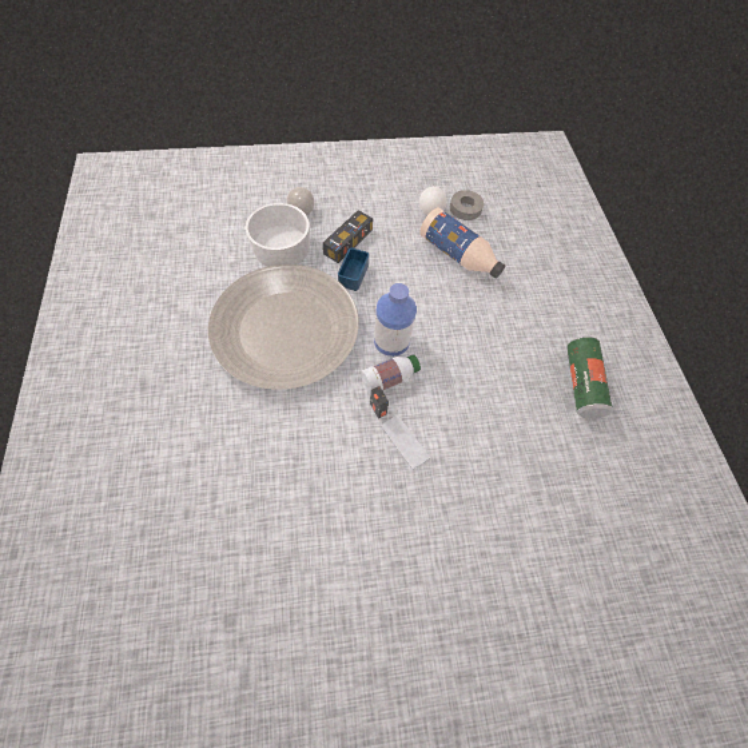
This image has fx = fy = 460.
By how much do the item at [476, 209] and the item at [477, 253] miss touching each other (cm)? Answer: 4.8 cm
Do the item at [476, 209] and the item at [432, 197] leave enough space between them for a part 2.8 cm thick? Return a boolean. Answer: false
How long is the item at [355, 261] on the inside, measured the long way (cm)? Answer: 6.7 cm
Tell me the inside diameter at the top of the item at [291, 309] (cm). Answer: 25.6 cm
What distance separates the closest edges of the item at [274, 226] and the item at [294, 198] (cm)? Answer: 1.4 cm
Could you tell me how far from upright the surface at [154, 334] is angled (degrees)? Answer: 90 deg
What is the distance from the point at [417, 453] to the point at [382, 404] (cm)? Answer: 9.8 cm
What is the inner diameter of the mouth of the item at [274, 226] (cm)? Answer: 10.9 cm
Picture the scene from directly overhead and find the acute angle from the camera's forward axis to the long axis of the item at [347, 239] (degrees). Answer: 32 deg
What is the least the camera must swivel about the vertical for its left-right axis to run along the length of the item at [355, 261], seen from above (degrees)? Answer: 72 deg
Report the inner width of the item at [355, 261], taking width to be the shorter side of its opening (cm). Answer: 3.6 cm
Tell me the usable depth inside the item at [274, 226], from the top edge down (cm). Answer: 5.0 cm
